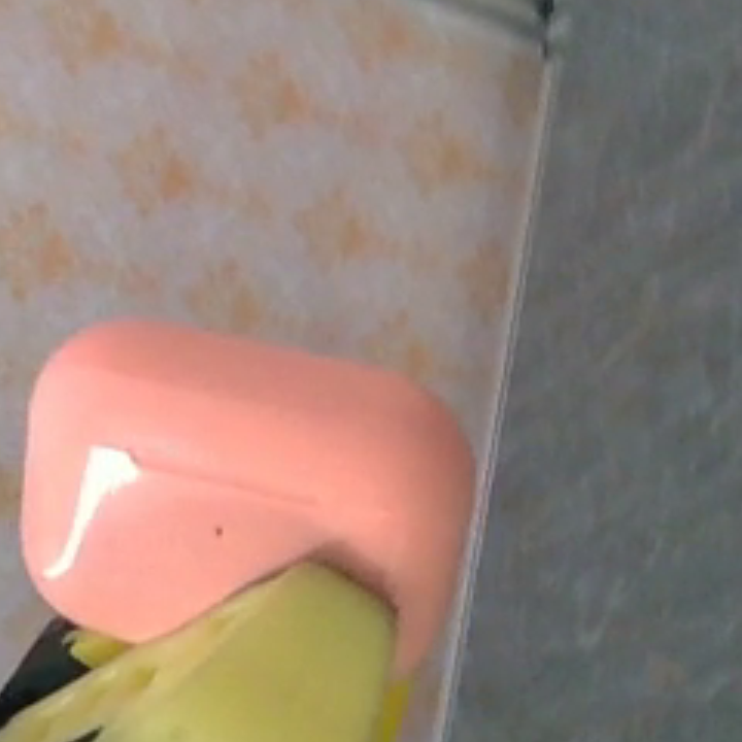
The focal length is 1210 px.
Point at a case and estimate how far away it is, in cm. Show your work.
Pixel: (245, 477)
Edge pixels: (27, 467), (469, 522)
Size in the image = √((469 - 27)² + (522 - 467)²) = 445 px
Actual size ≈ 5.8 cm
Depth = focal length × actual size / size in the image = 1210 × 5.8 / 445 = 15.8 cm
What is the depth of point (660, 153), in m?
0.636
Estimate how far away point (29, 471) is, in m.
0.163
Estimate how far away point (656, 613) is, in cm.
55.6
